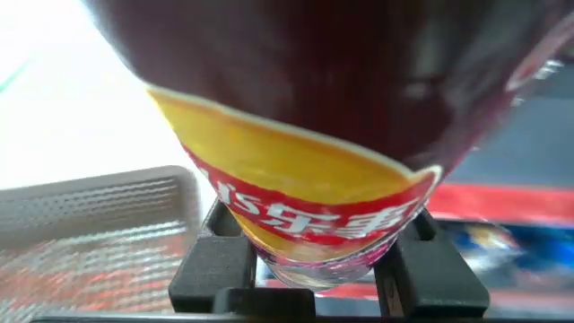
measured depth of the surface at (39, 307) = 32.3 centimetres
